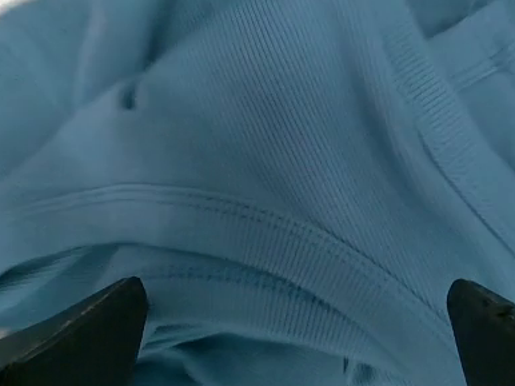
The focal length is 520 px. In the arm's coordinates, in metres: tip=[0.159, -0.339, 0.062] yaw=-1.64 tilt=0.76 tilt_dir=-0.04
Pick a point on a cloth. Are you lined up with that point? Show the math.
Cloth: at (298, 116)
Where the gripper would land if lowered straight down: (301, 290)
Offset right in the image ≈ -0.002 m
Offset up in the image ≈ 0.052 m
Image right, in the arm's axes = (cos(yaw), sin(yaw)) = (cos(-1.64), sin(-1.64)) = (-0.069, -0.998)
Image up, in the arm's axes = (-sin(yaw), cos(yaw)) = (0.998, -0.069)
Move = offset right · image right + offset up · image up = -0.002 · (-0.069, -0.998) + 0.052 · (0.998, -0.069) = (0.052, -0.002) m
Goal = tip + move = (0.159, -0.339) + (0.052, -0.002) = (0.211, -0.341) m
Distance to move = √(0.052² + (-0.002)²) = 0.052 m
Lined up (within 0.02 m)? 0.052 ≥ 0.02, so no
